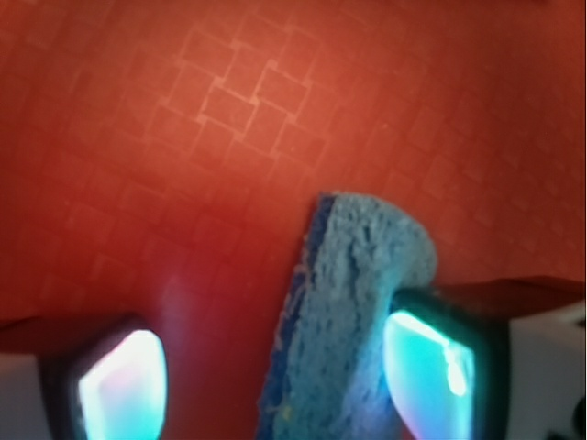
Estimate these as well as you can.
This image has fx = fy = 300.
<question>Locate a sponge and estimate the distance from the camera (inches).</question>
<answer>[347, 321], 3.1 inches</answer>
